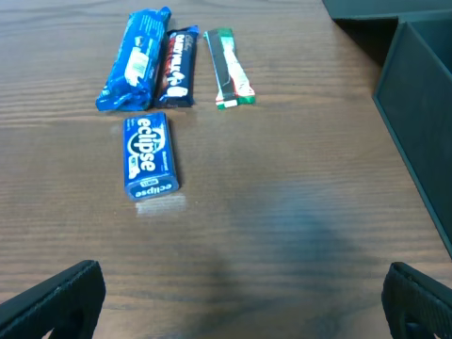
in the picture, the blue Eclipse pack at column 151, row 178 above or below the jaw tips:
above
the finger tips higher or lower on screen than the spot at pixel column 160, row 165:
lower
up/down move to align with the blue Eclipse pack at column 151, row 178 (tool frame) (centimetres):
3.6 down
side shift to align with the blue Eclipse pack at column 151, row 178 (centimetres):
6.8 to the left
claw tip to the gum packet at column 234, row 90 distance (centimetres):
23.8
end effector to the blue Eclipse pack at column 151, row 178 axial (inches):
5.4
